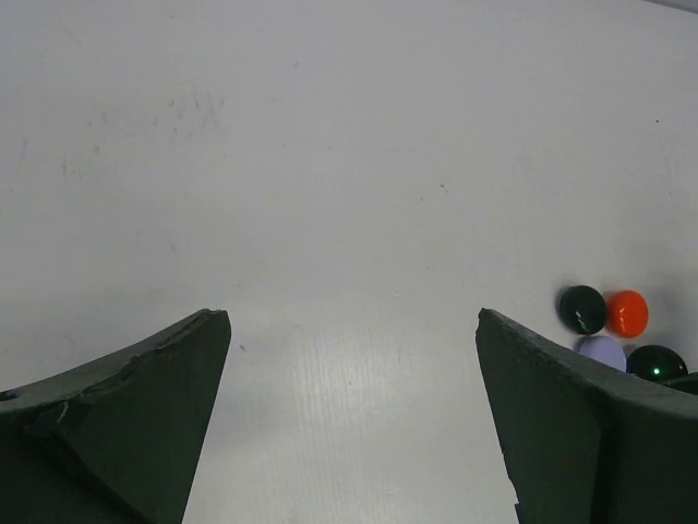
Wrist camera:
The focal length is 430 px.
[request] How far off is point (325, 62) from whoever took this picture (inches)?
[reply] The camera is 15.7 inches from point (325, 62).
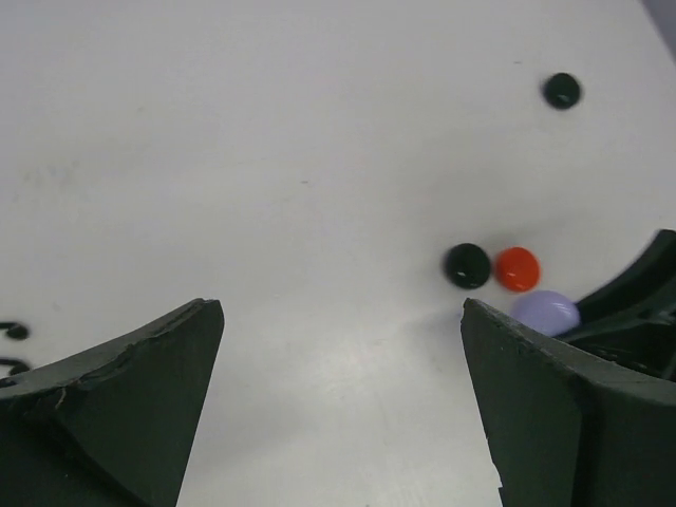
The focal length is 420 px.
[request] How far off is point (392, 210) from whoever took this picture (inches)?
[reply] The camera is 17.3 inches from point (392, 210).
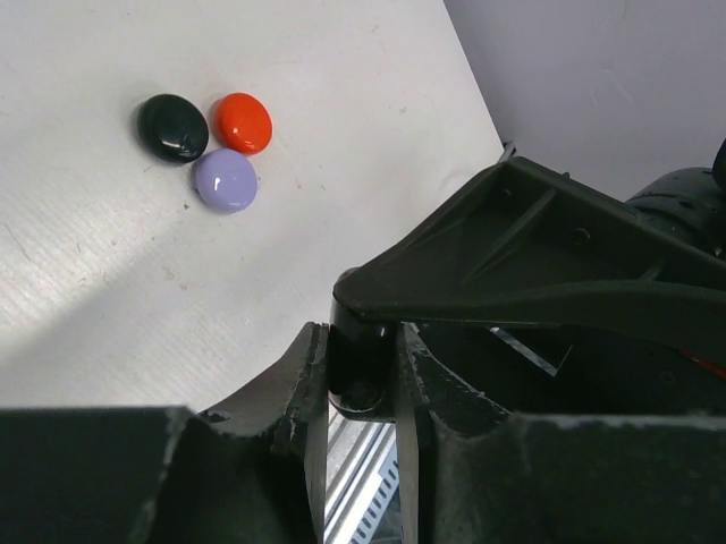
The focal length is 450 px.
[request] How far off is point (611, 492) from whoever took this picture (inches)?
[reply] The camera is 1.2 inches from point (611, 492).
